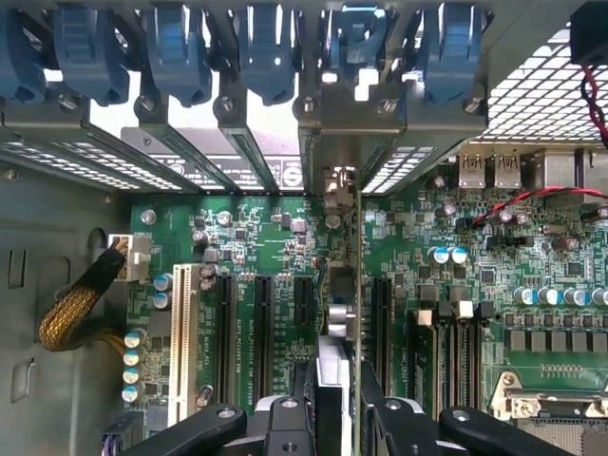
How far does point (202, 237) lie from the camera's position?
0.650 feet

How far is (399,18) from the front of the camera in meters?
0.08

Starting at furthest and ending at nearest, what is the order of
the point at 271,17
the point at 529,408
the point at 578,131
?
1. the point at 529,408
2. the point at 578,131
3. the point at 271,17

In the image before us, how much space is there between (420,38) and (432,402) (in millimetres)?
174

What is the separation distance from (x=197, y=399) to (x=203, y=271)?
6.6cm

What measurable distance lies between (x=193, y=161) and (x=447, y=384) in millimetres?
167

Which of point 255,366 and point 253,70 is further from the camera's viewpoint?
point 255,366

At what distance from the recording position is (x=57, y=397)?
0.16 meters

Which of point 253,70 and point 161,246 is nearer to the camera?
point 253,70

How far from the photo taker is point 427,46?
0.08 metres

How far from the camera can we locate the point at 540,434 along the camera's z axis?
19.2cm

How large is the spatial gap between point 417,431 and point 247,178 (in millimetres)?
120

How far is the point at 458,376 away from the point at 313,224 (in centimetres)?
11.0

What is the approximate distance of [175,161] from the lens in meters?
0.14

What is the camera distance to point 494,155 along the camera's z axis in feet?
0.60

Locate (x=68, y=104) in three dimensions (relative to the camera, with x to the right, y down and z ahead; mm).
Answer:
(-60, -33, 94)

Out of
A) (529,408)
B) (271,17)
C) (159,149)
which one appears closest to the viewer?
(271,17)

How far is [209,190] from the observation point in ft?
0.65

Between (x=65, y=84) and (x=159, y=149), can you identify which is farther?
(x=159, y=149)

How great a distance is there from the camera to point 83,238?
0.18 meters

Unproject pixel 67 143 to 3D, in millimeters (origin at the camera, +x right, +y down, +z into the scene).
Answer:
(-71, -27, 111)

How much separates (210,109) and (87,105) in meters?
0.03

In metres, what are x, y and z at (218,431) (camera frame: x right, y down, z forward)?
(-0.021, 0.050, 0.093)
